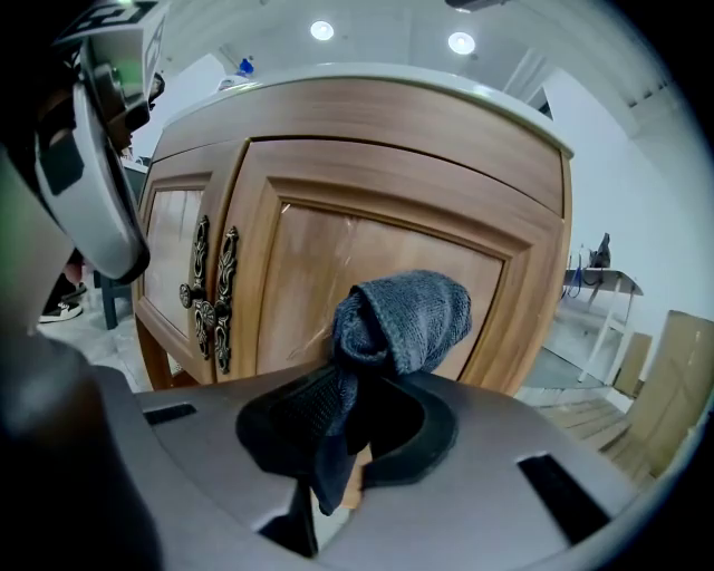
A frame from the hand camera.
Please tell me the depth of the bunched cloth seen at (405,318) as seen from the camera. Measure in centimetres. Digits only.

8.3

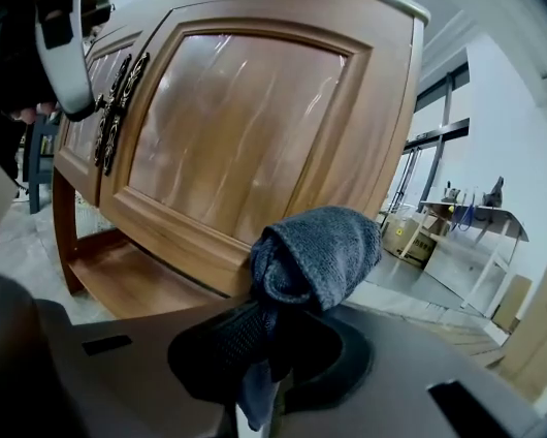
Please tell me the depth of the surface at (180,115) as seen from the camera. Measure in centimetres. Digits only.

12.4

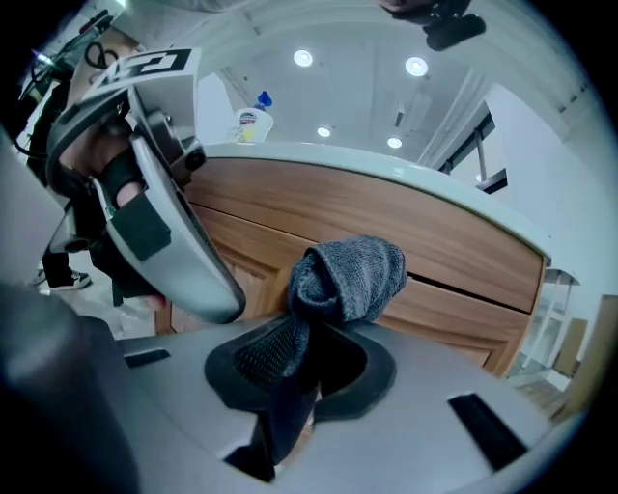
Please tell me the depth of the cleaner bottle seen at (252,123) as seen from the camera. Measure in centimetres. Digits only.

24.4

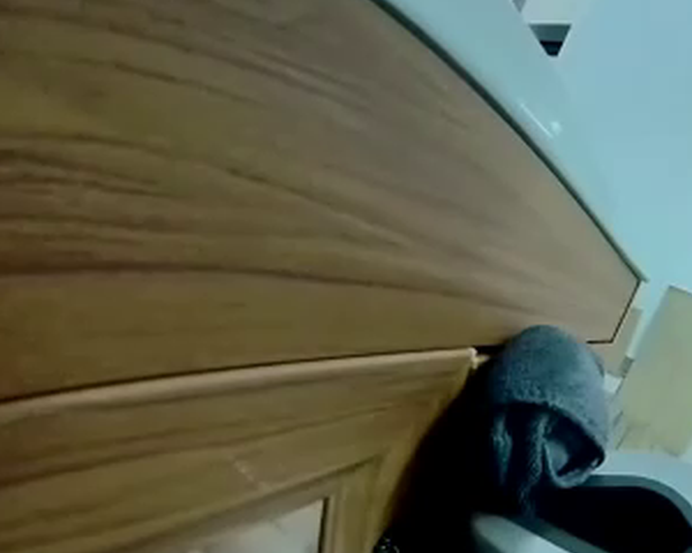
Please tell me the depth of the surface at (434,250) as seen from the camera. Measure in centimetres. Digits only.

9.3

